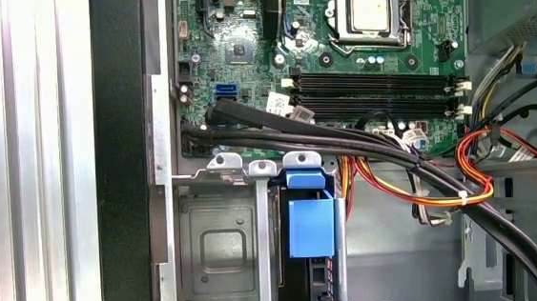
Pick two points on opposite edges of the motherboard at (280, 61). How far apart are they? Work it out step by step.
True size ≈ 24.4 cm
Edges: (176, 61), (464, 61)
Apparent size = 464 - 176 = 288 px
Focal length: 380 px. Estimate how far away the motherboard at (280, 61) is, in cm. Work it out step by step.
Depth = focal length × true size / apparent size = 380 × 24.4 / 288 = 32.2 cm
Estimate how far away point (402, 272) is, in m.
0.347
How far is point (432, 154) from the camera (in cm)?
32.7
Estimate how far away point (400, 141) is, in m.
0.287
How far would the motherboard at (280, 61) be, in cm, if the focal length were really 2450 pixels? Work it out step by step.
Depth = focal length × true size / apparent size = 2450 × 24.4 / 288 = 207.6 cm
